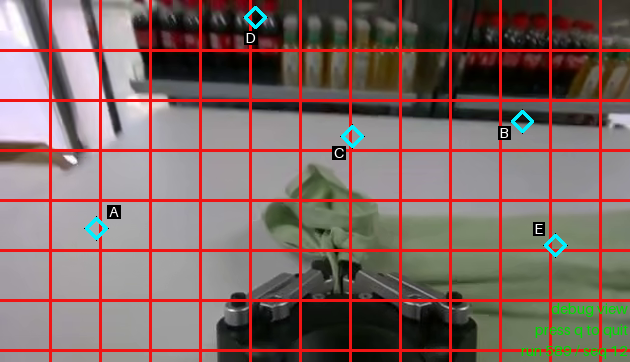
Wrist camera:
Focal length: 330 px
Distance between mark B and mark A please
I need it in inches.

Approximately 58.4 inches

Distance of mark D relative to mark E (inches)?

Approximately 36.9 inches

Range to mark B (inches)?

Approximately 51.5 inches

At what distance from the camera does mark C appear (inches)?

Approximately 19.5 inches

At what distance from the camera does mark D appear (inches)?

Approximately 37.5 inches

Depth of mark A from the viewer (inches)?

Approximately 10.9 inches

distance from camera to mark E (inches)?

Approximately 11.4 inches

